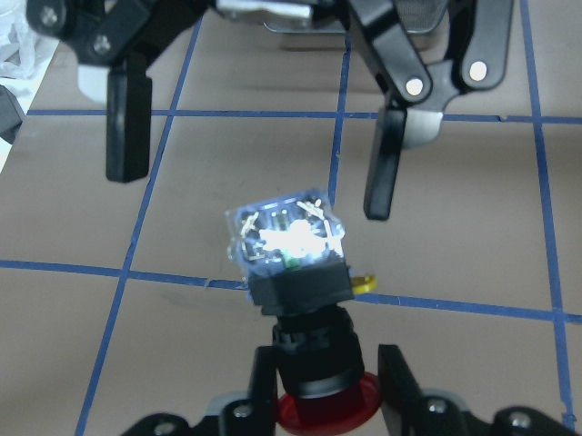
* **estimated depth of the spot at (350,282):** 13.8 cm
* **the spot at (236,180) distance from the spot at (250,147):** 5.0 cm
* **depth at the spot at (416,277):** 45.7 cm
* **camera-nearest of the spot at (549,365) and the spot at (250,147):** the spot at (549,365)
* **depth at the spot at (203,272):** 49.5 cm
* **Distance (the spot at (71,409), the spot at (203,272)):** 20.0 cm
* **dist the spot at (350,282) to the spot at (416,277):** 34.2 cm
